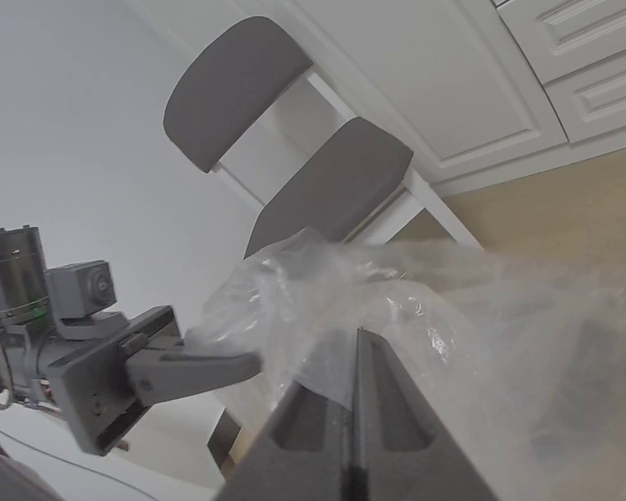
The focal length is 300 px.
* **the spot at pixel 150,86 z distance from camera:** 93.3 centimetres
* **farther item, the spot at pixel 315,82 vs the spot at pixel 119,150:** the spot at pixel 119,150
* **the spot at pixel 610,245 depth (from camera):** 41.3 centimetres
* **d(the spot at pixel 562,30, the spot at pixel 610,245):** 41.7 centimetres
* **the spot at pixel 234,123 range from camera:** 65.0 centimetres
